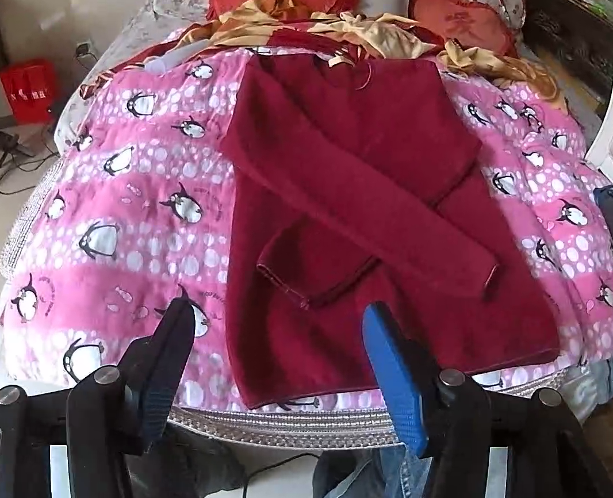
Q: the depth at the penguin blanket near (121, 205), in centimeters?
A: 37.0 centimetres from the camera.
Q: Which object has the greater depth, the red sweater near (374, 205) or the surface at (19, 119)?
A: The surface at (19, 119) is further.
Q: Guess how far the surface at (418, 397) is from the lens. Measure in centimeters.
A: Roughly 7.7 centimetres from the viewpoint.
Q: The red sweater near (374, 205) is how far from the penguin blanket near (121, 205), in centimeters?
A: Estimated: 29.6 centimetres.
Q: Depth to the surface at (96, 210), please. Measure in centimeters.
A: Approximately 36.3 centimetres.
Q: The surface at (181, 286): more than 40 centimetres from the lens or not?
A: no
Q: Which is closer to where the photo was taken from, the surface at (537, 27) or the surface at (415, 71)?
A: The surface at (415, 71) is nearer.
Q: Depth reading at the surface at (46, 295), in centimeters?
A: I'd estimate 29.3 centimetres.
